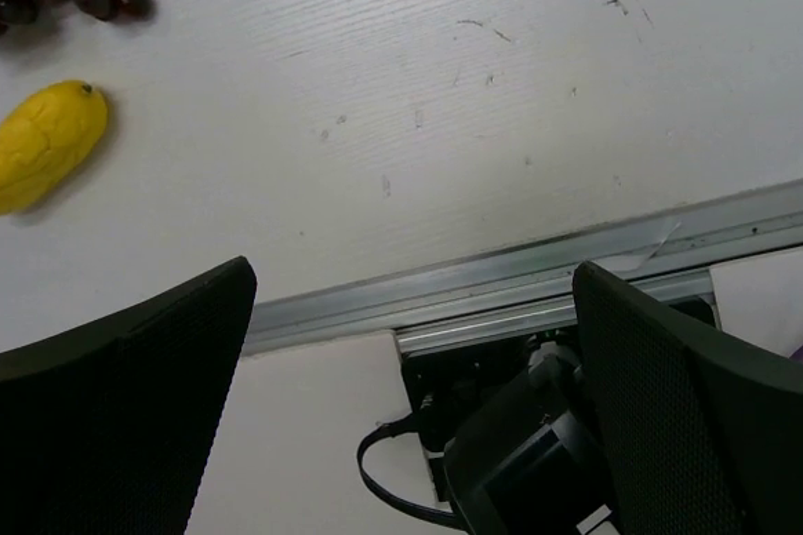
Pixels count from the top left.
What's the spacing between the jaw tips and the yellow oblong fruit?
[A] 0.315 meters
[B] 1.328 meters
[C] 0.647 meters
[A]
